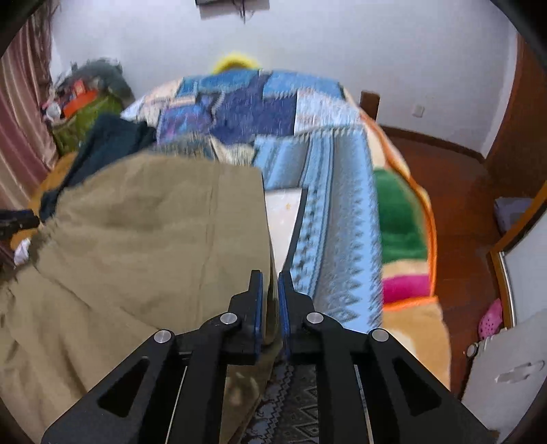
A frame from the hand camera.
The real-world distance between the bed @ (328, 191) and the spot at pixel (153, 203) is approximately 209 mm.
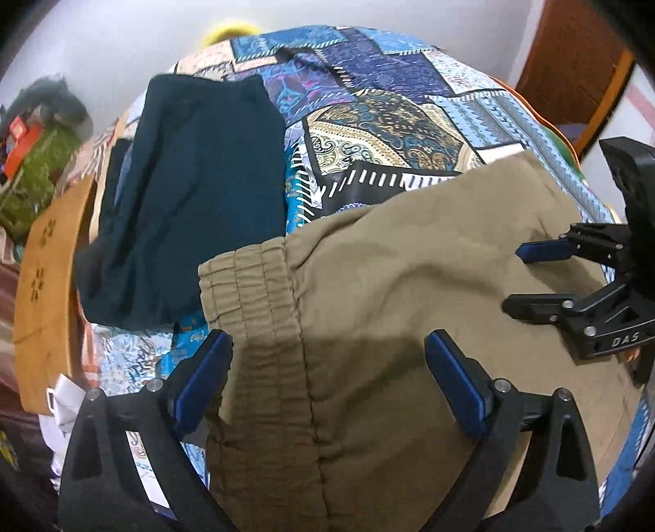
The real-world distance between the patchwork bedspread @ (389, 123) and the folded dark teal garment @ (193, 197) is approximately 220 mm.
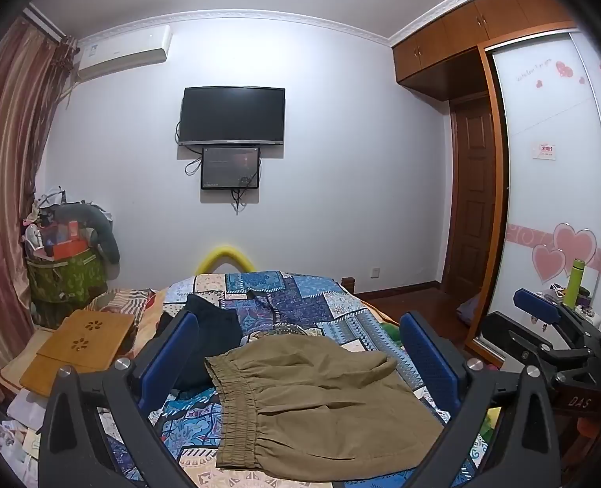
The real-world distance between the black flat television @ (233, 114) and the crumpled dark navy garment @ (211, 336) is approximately 1417 mm.
